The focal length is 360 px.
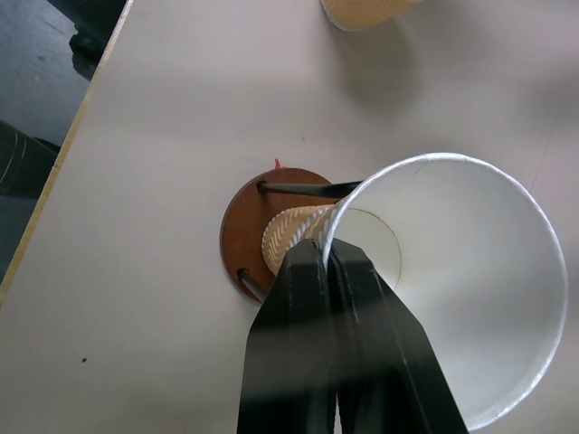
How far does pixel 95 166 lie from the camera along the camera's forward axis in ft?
0.727

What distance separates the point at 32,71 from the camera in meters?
0.827

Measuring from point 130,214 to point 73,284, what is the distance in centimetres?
5.5

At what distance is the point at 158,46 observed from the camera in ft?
0.749

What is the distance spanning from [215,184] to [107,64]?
0.099 metres

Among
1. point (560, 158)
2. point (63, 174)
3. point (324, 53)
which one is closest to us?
point (63, 174)

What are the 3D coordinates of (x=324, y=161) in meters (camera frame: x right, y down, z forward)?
(0.030, -0.043, 0.274)

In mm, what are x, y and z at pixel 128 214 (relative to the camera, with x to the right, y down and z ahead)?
(-101, -2, 230)

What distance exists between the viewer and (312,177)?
268 mm

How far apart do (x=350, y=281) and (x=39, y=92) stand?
1017 mm

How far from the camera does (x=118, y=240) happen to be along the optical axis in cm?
22.9

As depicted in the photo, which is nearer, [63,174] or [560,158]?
[63,174]

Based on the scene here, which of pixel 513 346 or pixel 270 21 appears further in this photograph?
pixel 270 21

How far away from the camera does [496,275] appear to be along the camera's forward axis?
0.335 ft

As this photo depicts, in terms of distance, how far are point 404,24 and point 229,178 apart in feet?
0.630

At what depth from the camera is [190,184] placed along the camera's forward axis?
241 mm

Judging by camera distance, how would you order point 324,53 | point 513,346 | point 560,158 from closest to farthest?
point 513,346 < point 324,53 < point 560,158

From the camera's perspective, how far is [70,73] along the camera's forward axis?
2.806ft

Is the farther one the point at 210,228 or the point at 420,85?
the point at 420,85

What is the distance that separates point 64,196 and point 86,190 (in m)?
0.013

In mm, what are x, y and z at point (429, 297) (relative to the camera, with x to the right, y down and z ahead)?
(54, 30, 135)

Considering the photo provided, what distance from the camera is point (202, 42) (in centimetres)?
23.7

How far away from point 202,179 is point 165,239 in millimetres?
47
